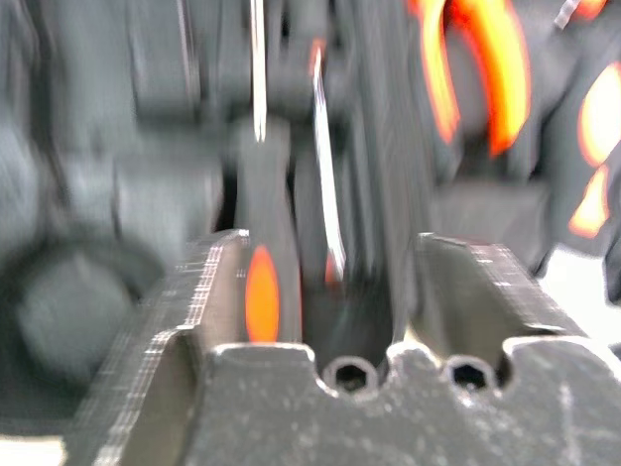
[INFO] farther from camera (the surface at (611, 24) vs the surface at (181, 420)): the surface at (611, 24)
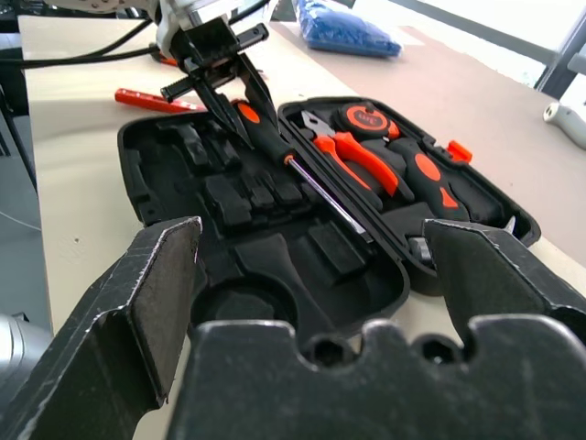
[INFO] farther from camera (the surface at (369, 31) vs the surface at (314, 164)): the surface at (369, 31)
